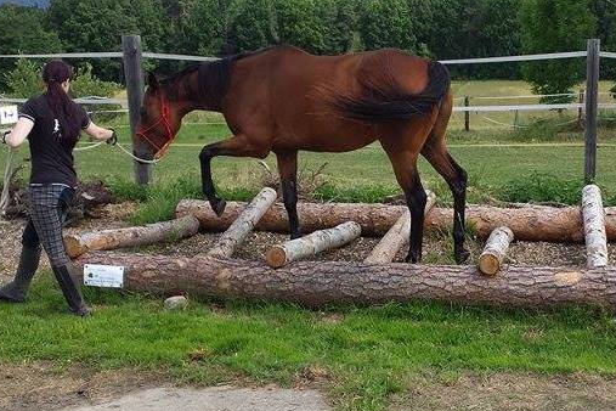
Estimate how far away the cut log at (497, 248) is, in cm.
528.5
